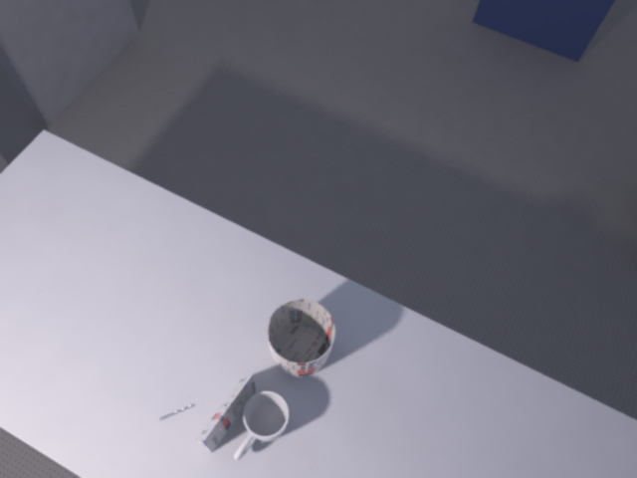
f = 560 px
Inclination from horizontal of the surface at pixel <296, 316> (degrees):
85
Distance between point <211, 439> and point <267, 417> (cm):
11.1
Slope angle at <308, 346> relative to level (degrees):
0
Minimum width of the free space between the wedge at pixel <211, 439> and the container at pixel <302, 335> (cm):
4.8
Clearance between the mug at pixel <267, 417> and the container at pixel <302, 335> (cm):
4.4
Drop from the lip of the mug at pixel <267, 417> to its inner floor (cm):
6.0
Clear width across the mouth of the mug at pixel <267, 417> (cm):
6.5
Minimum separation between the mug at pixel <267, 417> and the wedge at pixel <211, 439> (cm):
1.0
